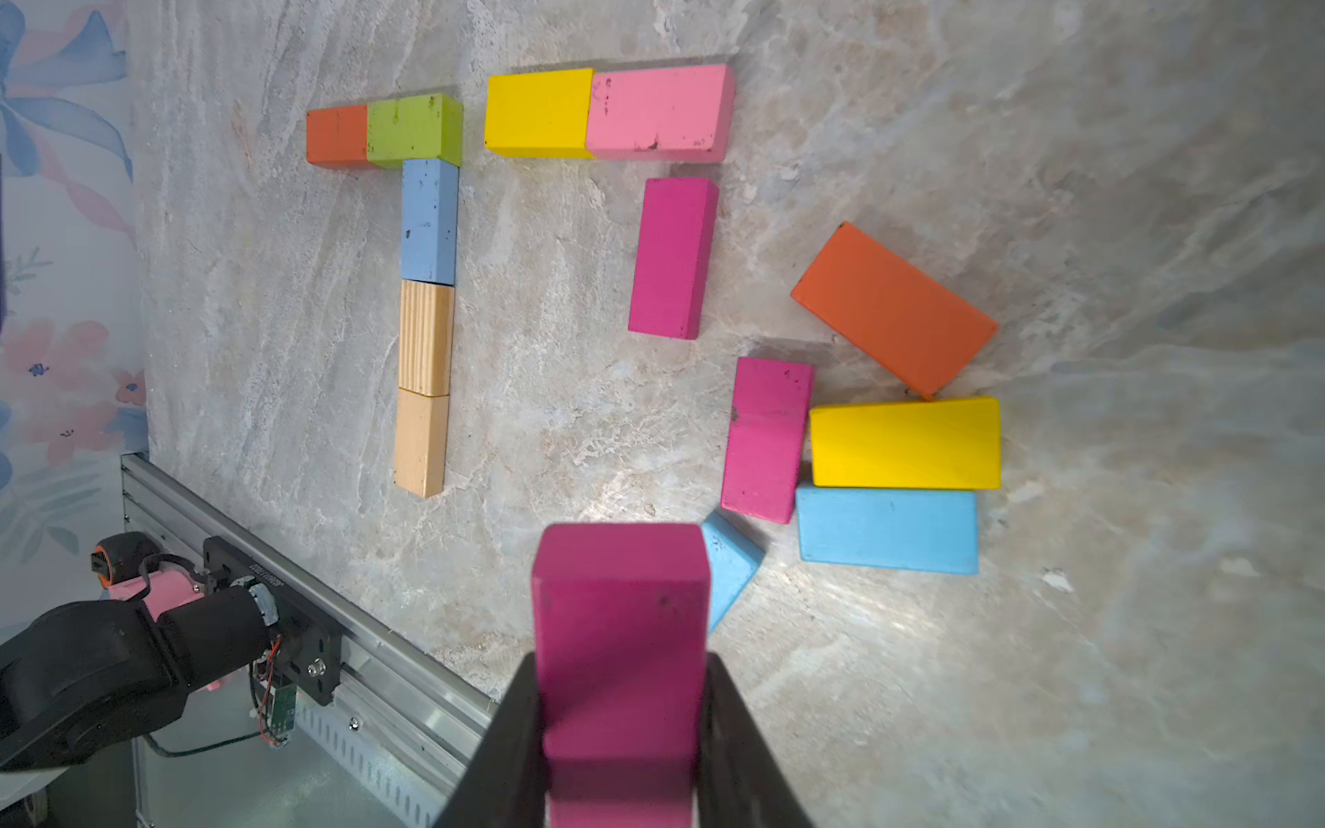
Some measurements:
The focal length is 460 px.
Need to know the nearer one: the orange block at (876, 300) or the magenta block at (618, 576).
The magenta block.
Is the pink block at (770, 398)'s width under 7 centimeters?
Yes.
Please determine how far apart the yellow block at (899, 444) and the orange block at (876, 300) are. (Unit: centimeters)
Approximately 4.9 centimeters.
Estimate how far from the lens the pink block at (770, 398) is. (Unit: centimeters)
Approximately 18.6 centimeters.
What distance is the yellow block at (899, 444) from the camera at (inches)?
Approximately 6.6 inches.
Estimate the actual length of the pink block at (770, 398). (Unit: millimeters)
Approximately 60 millimeters.
